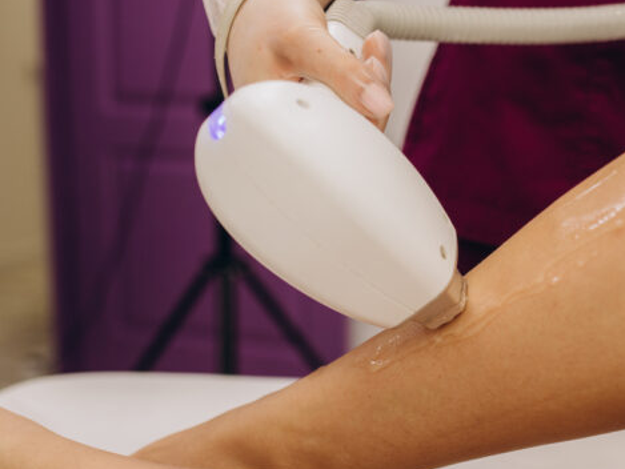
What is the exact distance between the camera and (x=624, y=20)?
784 mm

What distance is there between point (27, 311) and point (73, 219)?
741 mm

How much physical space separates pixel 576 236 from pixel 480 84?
0.44 meters

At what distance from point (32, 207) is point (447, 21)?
3327mm

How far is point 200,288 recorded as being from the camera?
159cm

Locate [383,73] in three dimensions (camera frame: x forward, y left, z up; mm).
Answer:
(578, -52, 118)

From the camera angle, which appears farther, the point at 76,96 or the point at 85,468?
the point at 76,96

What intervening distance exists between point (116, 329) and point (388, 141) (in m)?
1.96

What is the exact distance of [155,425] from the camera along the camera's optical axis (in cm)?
82

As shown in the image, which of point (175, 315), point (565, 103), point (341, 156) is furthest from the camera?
point (175, 315)

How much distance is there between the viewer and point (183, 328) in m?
2.25

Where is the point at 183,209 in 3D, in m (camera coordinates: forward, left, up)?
(2.21, 0.36, 0.07)

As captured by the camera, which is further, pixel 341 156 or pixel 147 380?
pixel 147 380

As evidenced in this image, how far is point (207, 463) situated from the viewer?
627 mm

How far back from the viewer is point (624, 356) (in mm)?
487

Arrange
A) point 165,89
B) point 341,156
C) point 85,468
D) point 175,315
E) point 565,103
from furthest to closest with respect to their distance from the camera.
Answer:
point 165,89, point 175,315, point 565,103, point 85,468, point 341,156

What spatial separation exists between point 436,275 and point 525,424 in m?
0.14

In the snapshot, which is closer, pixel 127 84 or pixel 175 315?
pixel 175 315

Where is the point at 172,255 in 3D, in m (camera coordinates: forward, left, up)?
(2.23, 0.40, -0.06)

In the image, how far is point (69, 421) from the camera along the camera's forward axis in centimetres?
82

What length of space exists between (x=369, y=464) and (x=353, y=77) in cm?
28

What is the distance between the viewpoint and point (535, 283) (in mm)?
516

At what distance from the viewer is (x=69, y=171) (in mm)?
2286
